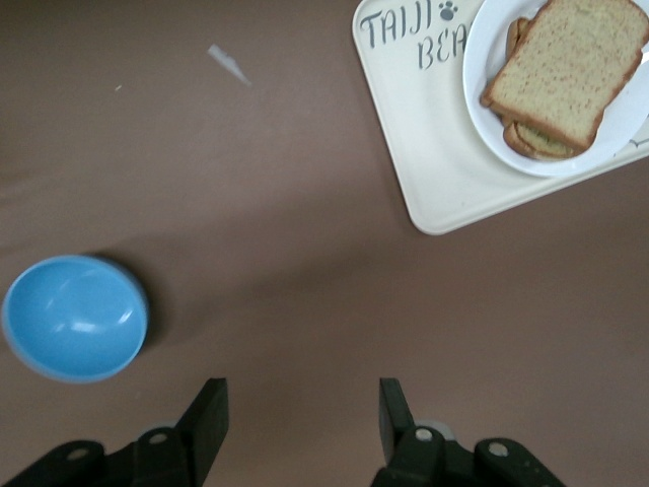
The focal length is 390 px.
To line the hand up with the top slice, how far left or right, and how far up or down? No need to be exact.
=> Right: 25 cm, up: 23 cm.
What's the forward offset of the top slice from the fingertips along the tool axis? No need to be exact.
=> 24 cm.
